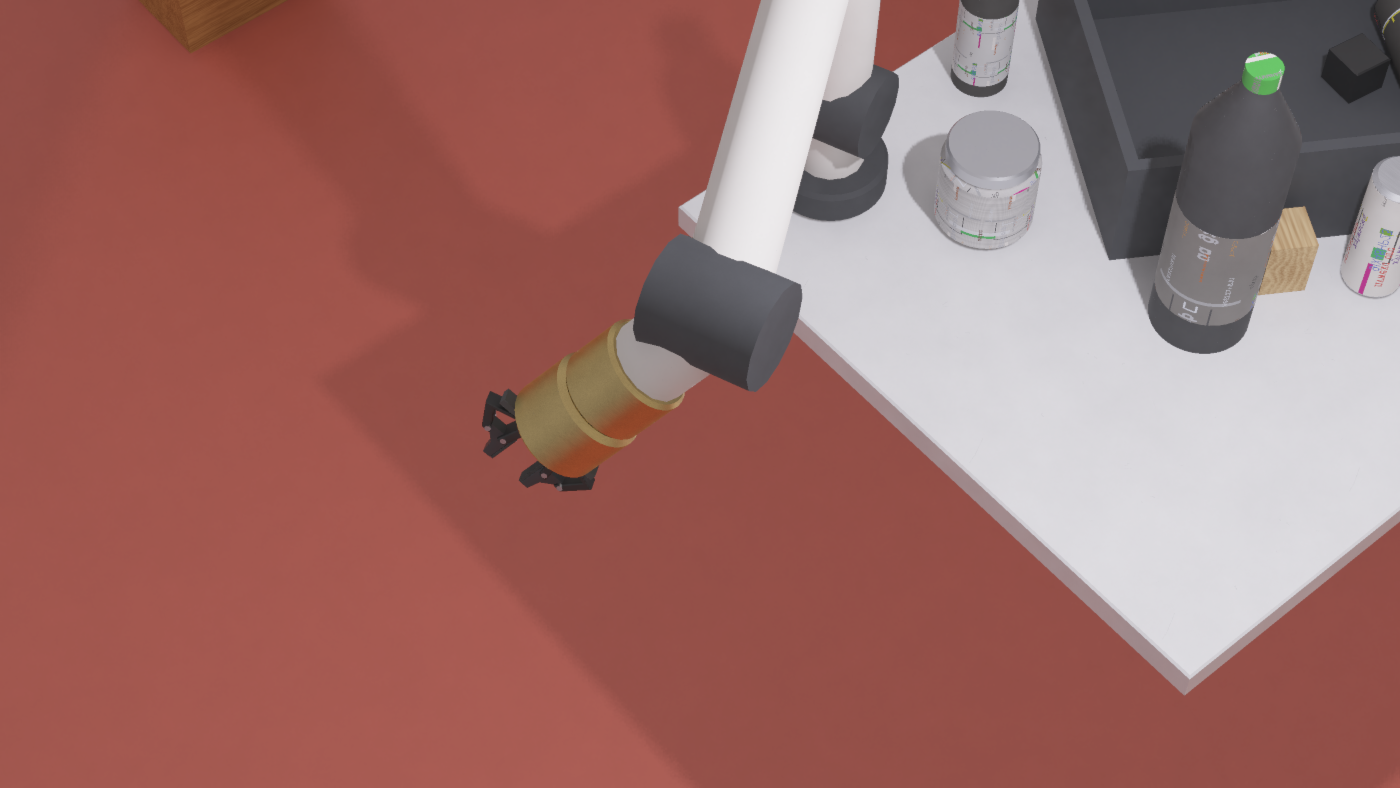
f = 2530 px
How far off is the jar located at [988, 179] from whoever took this picture? Report lengths in m.
~2.2 m

What's the depth of the spot at pixel [1131, 103] in this frame? Report lengths in m.
~2.3 m

Camera-to-block located at [1290, 254] range? Report lengths in m.
~2.2 m

Estimate the distance between the camera and the cube located at [1355, 68]. Report lengths in m.
~2.3 m

I'm wondering how far the bottle located at [1226, 212] is from the spot at pixel [1270, 15]. Report lengths in m.
~0.5 m

the depth at the bottle located at [1226, 212]? Report lengths in m.
~2.0 m

Give me the range from the camera to the spot at pixel [1270, 15]. Report lengths in m.
~2.4 m

